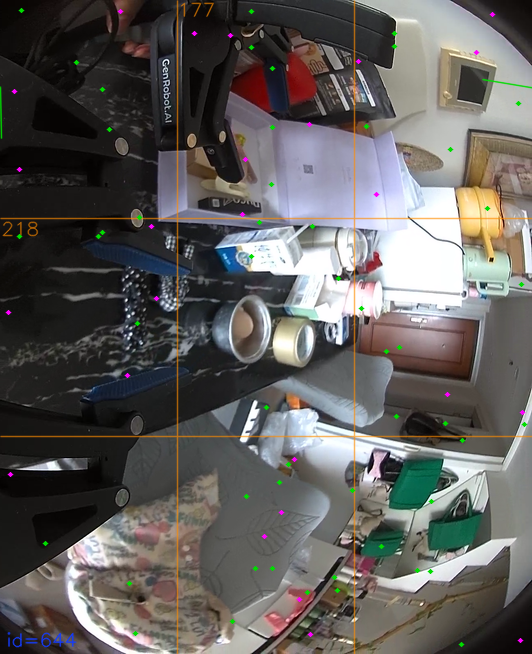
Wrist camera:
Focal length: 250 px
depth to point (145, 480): 35.4 centimetres
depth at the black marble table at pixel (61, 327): 20.9 centimetres
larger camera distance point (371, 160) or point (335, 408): point (335, 408)
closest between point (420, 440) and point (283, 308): point (283, 308)
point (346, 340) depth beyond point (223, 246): 51.4 centimetres
